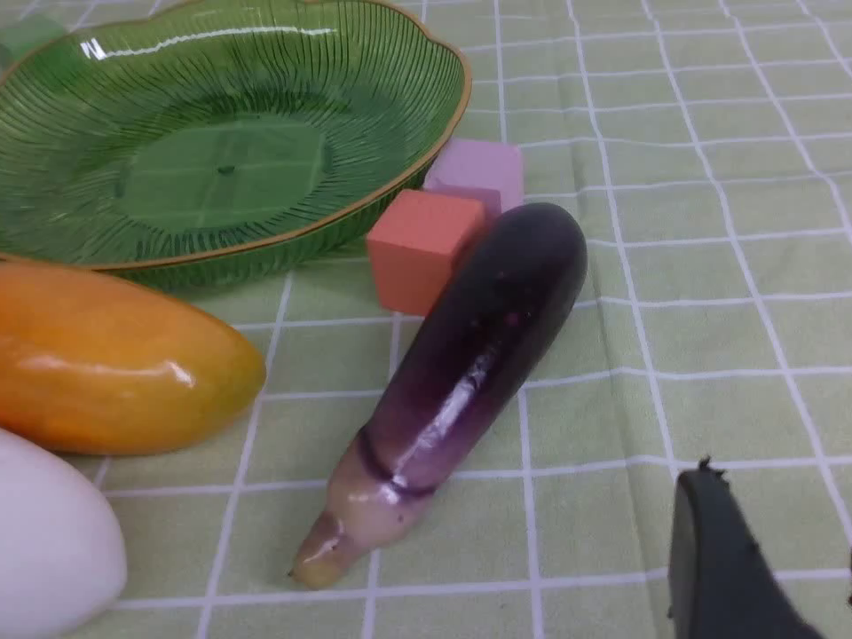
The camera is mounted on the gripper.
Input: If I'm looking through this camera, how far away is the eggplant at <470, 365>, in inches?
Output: 10.1 inches
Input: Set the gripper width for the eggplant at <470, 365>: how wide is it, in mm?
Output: 35 millimetres
